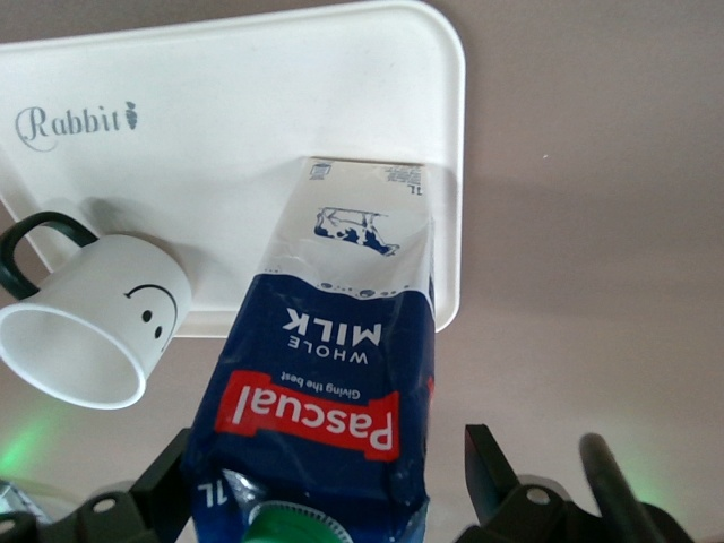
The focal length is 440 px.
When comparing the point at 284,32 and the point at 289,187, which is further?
the point at 289,187

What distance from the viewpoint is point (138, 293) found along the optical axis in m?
0.28

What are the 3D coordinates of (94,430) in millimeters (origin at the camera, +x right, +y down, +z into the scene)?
(-315, 183, 506)

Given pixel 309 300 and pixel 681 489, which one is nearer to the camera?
pixel 309 300

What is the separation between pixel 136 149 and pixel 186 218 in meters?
0.05

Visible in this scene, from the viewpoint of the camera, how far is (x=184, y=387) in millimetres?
432

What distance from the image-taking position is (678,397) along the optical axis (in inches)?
14.17

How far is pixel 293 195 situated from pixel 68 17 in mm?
159

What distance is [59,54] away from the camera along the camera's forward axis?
0.24 meters

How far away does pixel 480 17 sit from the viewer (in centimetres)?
21.5

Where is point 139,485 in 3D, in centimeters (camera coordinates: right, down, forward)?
(-5.9, 5.6, 11.4)

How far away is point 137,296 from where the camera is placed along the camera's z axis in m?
0.28

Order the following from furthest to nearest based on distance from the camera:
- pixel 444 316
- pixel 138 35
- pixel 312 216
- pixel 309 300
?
pixel 444 316 > pixel 138 35 > pixel 312 216 > pixel 309 300

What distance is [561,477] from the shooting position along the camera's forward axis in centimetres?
45.2

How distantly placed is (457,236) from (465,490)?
342 mm

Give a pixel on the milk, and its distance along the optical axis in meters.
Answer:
(328, 384), 0.137 meters

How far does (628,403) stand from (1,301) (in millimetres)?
552

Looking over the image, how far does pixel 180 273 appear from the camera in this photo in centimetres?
32.1
